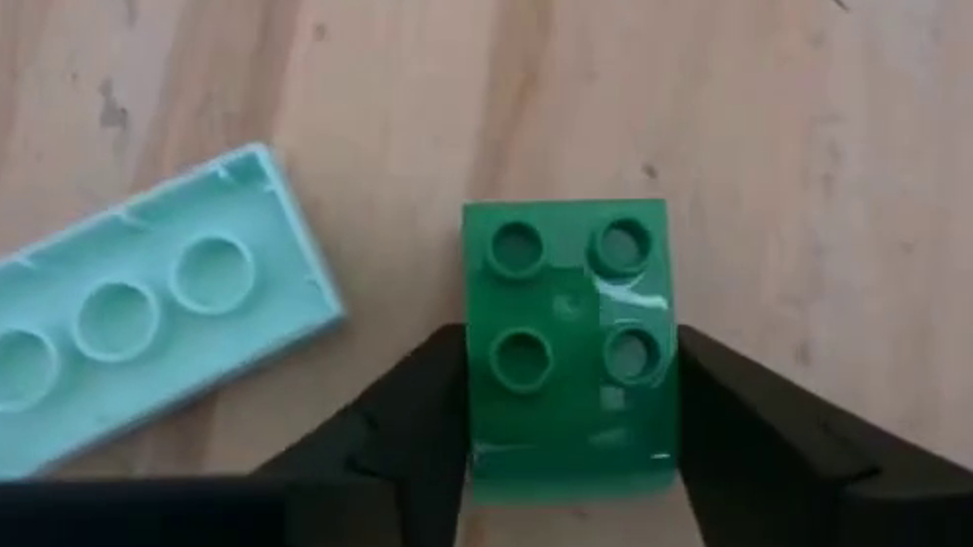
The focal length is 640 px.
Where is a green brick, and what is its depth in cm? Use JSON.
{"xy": [569, 258], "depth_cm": 9.5}
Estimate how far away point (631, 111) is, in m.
0.12
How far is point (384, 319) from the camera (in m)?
0.11
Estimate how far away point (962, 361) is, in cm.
11.8
